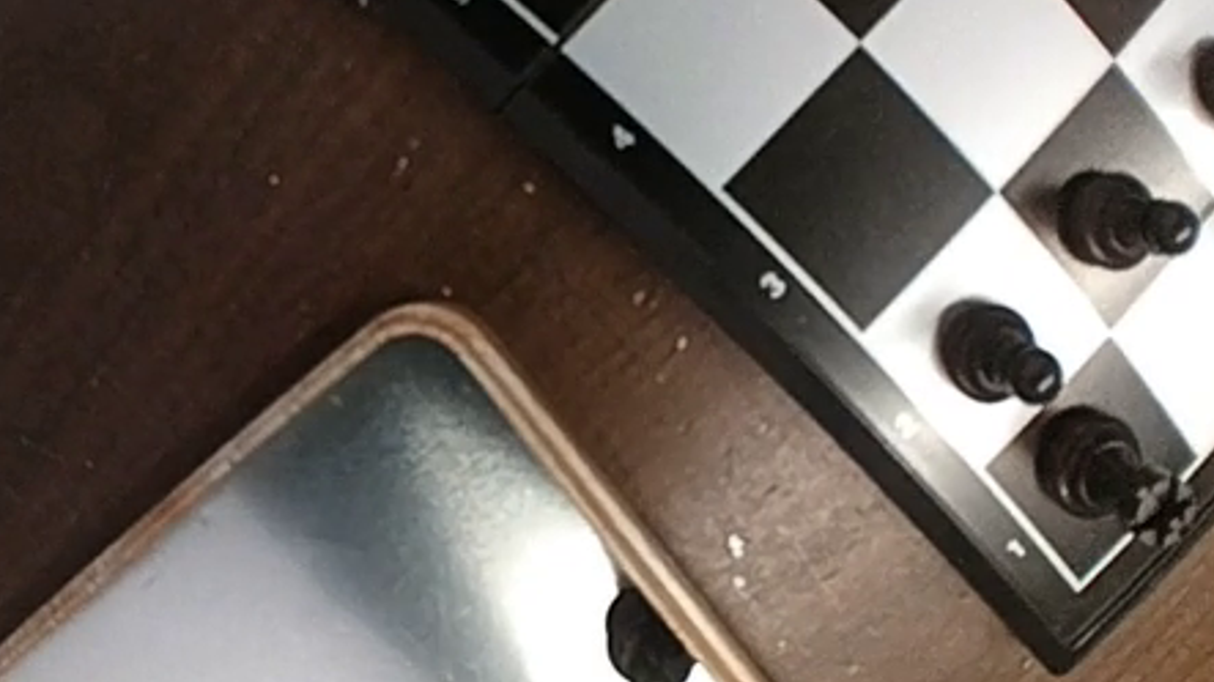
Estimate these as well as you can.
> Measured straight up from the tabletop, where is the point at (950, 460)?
1.6 centimetres
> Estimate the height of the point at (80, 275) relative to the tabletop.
0.0 centimetres
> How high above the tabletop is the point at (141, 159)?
0.0 centimetres
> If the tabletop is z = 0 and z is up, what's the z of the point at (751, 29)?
1.6 centimetres
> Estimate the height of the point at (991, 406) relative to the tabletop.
1.6 centimetres
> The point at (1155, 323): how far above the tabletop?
1.7 centimetres
